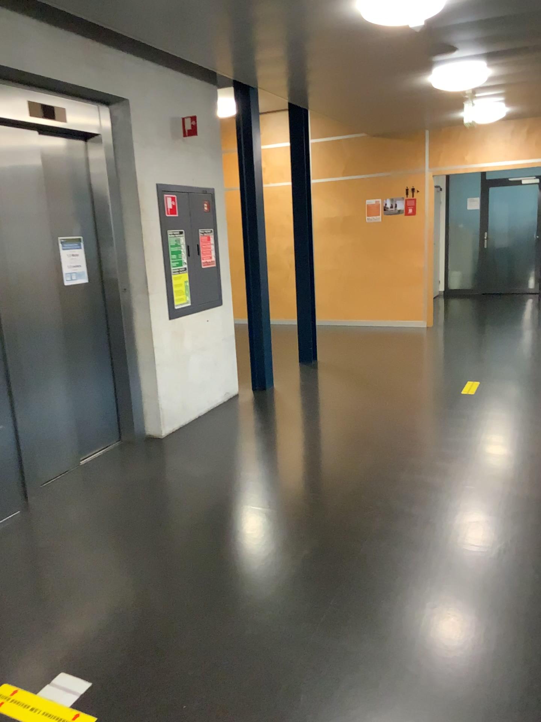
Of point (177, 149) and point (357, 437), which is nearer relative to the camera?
point (357, 437)

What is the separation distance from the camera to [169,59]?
412 centimetres

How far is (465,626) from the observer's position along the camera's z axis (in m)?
2.15

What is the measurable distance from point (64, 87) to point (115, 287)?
1.29 metres

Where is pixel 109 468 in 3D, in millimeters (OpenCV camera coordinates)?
(-1014, 731, 3805)

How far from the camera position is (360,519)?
9.78 feet

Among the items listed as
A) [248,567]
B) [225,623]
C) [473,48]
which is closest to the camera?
[225,623]

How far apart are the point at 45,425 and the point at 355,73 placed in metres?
3.33

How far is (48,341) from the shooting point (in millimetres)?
3617

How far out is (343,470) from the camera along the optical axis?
357cm

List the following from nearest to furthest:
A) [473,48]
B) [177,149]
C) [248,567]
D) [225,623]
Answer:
[225,623], [248,567], [473,48], [177,149]

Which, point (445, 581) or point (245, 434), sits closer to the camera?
point (445, 581)

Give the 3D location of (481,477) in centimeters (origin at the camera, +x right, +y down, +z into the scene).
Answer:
(120, 70, 339)

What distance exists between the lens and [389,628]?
2162 mm

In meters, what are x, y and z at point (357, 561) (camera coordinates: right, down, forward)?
(0.39, 0.91, 2.61)

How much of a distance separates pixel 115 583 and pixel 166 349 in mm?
2149

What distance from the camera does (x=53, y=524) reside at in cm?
307

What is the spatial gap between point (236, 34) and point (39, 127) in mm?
1258

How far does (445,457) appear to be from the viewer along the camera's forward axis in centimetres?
371

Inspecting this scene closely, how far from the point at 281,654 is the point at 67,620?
0.86 meters

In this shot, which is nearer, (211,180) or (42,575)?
(42,575)

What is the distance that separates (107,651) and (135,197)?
288cm

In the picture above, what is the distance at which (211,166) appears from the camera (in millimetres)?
4934
